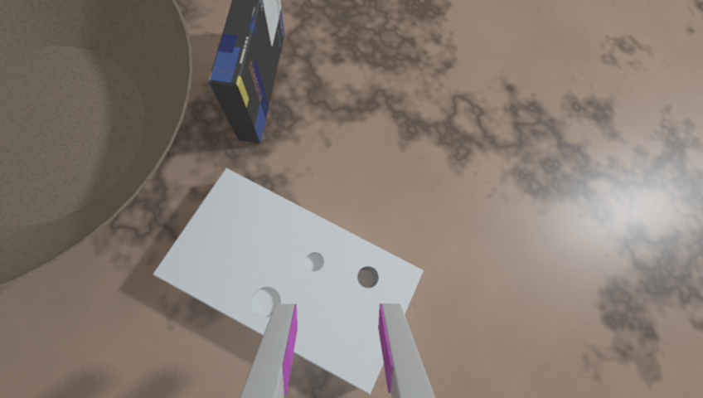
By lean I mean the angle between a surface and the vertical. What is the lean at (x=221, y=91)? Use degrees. 0 degrees
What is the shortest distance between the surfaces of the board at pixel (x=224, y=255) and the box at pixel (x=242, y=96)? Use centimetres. 2cm
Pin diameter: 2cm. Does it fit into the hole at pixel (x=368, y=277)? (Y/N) N
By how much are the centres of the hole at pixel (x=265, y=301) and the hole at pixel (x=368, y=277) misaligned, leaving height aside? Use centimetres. 5cm
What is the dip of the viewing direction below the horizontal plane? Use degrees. 72 degrees
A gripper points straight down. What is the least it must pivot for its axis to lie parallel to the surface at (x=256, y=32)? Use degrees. 1 degree
